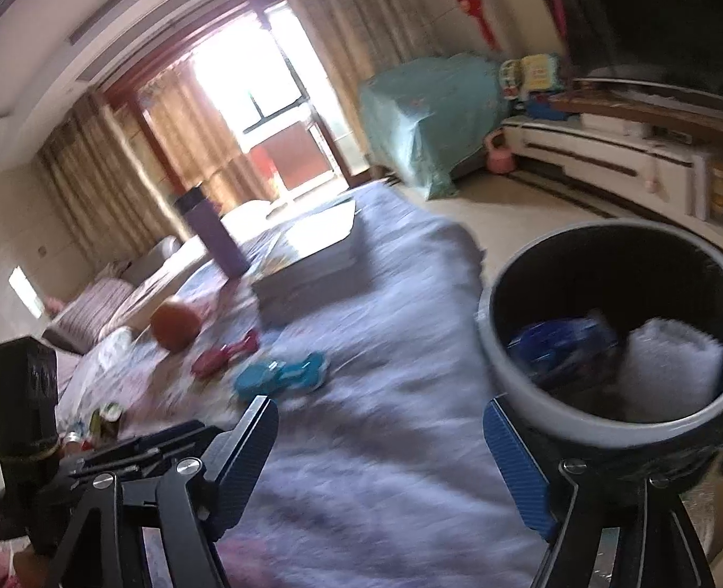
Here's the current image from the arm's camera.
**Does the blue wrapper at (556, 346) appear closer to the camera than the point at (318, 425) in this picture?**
yes

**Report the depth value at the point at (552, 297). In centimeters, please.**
Approximately 24.4 cm.

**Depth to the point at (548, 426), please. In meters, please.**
Somewhere near 0.142 m.

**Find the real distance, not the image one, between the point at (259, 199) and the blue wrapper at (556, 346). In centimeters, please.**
approx 406.8 cm

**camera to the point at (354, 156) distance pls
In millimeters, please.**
Maybe 2666 mm.

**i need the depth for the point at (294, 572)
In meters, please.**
0.140 m or so.

